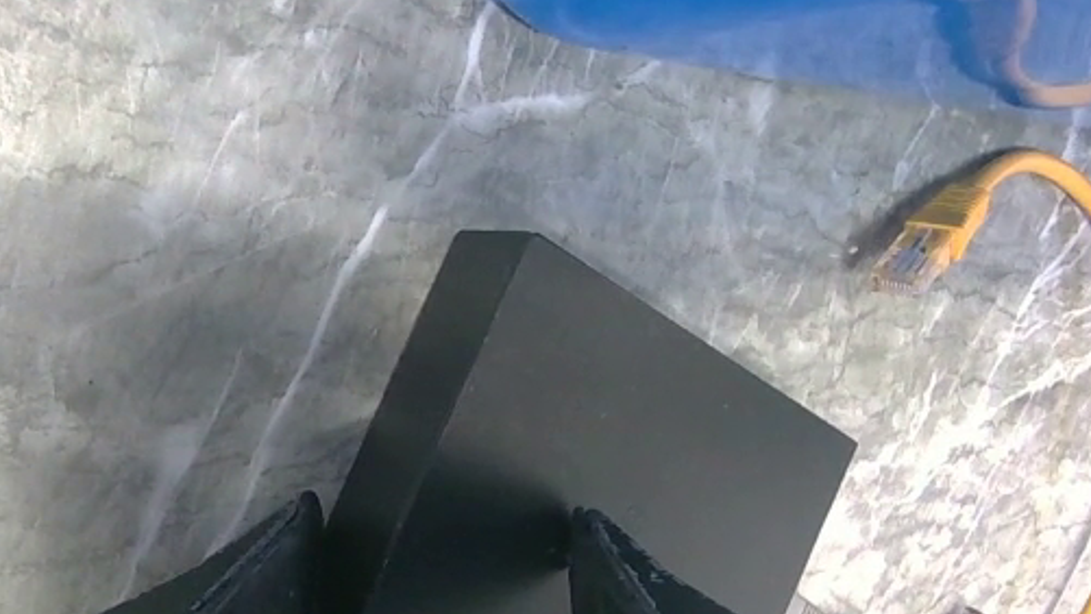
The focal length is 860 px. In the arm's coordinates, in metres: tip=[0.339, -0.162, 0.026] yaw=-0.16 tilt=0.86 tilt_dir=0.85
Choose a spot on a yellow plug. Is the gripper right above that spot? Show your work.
Yellow plug: pixel (937, 236)
Where the gripper would land: (442, 522)
Gap right in the picture ≈ 0.135 m
Gap up in the picture ≈ 0.052 m
Picture right, in the arm's axes = (cos(yaw), sin(yaw)) = (cos(-0.16), sin(-0.16)) = (0.987, -0.159)
Picture up, in the arm's axes = (-sin(yaw), cos(yaw)) = (0.159, 0.987)
Move = gap right × picture right + gap up × picture up = 0.135 × (0.987, -0.159) + 0.052 × (0.159, 0.987) = (0.142, 0.030) m
New position = tip + move = (0.339, -0.162) + (0.142, 0.030) = (0.481, -0.132) m
Length of the move = √(0.142² + 0.030²) = 0.145 m
Lined up (within 0.02 m)? 0.145 ≥ 0.02, so no
